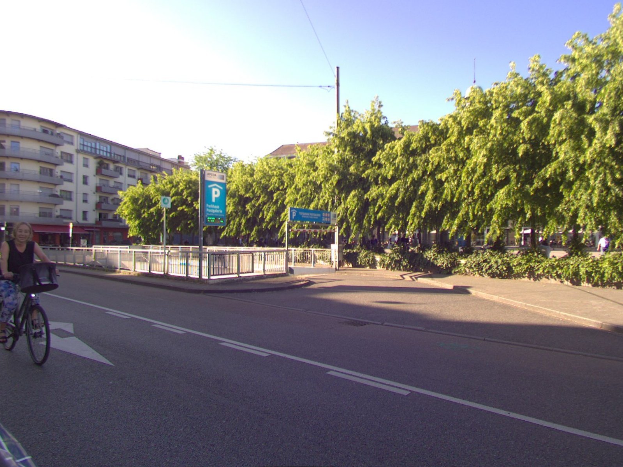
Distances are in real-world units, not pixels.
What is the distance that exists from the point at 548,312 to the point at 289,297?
20.6 ft

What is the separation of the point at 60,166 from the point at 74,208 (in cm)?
672

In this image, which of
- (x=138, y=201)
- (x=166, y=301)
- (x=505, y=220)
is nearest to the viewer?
(x=166, y=301)

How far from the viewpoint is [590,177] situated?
445 inches

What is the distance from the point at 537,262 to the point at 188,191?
2699 cm

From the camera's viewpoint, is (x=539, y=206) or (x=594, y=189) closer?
(x=594, y=189)

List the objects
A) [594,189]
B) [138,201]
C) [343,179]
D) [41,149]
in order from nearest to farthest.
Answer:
[594,189], [343,179], [138,201], [41,149]

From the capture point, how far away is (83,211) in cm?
6103

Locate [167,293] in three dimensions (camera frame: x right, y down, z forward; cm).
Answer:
(-456, 184, 1217)

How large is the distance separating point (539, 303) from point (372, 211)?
31.8 feet

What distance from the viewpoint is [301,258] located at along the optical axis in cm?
2466

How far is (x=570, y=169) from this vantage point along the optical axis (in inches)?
484

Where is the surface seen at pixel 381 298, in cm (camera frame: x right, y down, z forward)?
(192, 175, 1084)

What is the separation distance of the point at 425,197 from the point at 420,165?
135cm

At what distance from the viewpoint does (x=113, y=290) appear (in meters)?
12.5

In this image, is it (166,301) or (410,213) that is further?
(410,213)

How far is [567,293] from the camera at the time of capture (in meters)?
10.7

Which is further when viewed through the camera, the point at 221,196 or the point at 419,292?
the point at 221,196

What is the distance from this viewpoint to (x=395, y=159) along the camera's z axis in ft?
58.0

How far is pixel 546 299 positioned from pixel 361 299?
4592 millimetres

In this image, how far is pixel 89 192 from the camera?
6210 centimetres

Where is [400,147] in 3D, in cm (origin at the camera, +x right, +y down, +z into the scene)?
(390, -368, 1725)

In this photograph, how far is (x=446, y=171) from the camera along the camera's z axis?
15.9m
